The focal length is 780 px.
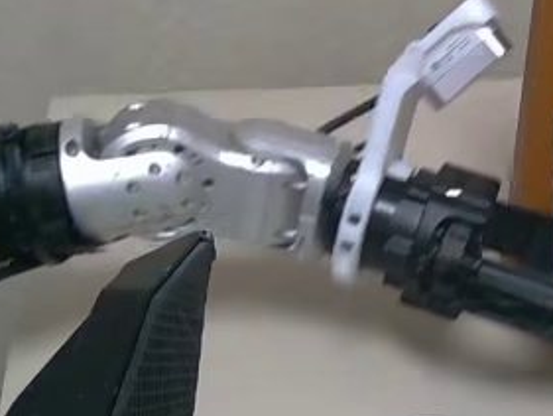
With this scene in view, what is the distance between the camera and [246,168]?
32.8 cm

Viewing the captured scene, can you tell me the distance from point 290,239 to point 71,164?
0.095 meters

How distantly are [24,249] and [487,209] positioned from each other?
7.59 inches

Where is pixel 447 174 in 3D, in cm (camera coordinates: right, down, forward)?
(7.4, -1.5, 33.0)

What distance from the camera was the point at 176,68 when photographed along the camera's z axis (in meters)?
0.974

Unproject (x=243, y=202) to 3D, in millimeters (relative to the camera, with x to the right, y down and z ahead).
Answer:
(-13, -3, 334)

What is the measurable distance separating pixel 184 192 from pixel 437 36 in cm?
12.1

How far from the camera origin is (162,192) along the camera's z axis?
32.9 centimetres

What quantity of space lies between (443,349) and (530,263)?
0.256ft

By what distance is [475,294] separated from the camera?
31.0 cm

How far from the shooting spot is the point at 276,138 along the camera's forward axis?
1.111 feet

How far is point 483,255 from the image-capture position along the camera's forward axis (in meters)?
0.312

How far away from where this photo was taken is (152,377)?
8.5 centimetres

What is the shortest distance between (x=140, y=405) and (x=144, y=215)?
0.258 meters

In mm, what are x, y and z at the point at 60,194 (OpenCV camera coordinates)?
(-86, -6, 328)

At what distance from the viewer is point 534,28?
36.0cm

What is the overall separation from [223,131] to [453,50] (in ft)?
0.342

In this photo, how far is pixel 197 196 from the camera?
0.333 meters
